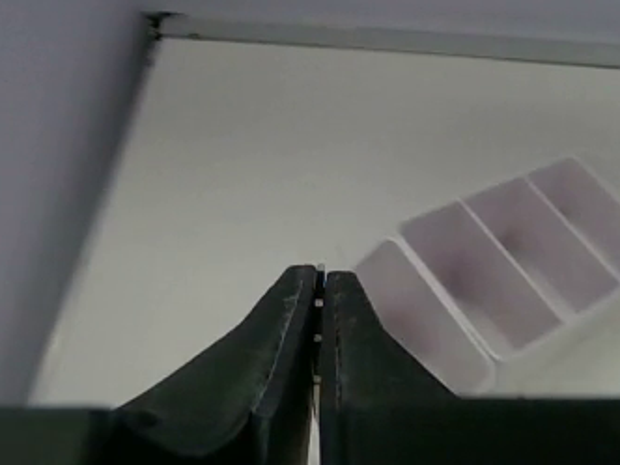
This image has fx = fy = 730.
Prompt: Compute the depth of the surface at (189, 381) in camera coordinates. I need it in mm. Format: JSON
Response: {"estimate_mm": 89}

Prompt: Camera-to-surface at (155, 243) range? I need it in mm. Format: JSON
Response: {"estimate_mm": 573}

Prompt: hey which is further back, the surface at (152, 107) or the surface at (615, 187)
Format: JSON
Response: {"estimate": "surface at (152, 107)"}

